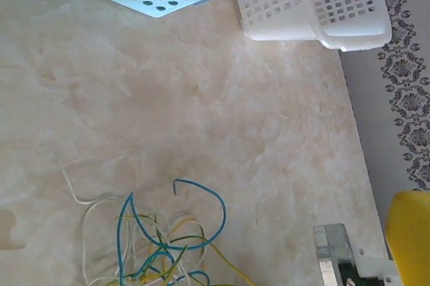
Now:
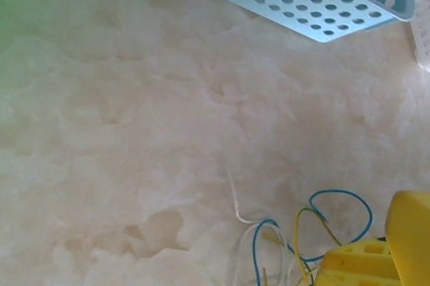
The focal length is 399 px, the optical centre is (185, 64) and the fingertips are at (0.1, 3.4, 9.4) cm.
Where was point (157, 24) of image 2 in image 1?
out of view
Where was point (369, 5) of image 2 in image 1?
out of view
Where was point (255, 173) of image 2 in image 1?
[92, 155]
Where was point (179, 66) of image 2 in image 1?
[0, 52]
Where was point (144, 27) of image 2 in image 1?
out of view
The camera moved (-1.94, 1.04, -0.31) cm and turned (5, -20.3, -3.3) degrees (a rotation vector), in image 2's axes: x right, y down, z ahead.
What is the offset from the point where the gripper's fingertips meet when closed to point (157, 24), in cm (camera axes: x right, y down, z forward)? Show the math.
In image 1: out of view, so can't triangulate
Estimated depth: about 29.3 cm
Right of the camera = (x - centre x) * depth / focal length = (157 - 185) * 29.3 / 399 = -2.1 cm
Down from the camera = (y - centre y) * depth / focal length = (24 - 64) * 29.3 / 399 = -2.9 cm
From the fingertips = (right, down, depth) - fingertips = (-2.1, -2.9, 29.3) - (0.1, 3.4, 9.4) = (-2.2, -6.3, 19.9) cm
Between the fingers? no
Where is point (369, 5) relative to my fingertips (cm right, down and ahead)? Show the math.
In image 1: out of view, so can't triangulate
Estimated depth: about 28.9 cm
Right of the camera: about 13.5 cm
Down from the camera: about -4.3 cm
From the fingertips = (right, down, depth) - fingertips = (13.5, -4.3, 28.9) - (0.1, 3.4, 9.4) = (13.4, -7.7, 19.5) cm
Between the fingers? no
